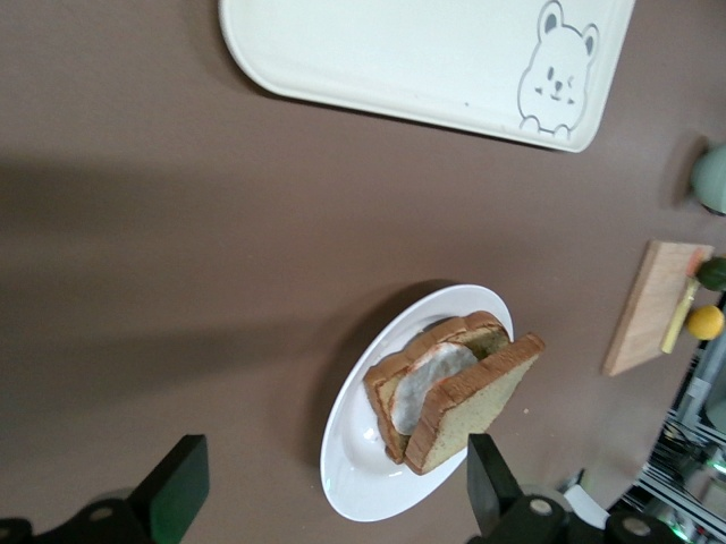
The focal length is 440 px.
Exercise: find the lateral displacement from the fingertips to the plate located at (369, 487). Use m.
right: 0.012 m
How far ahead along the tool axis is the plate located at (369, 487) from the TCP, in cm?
20.3 cm
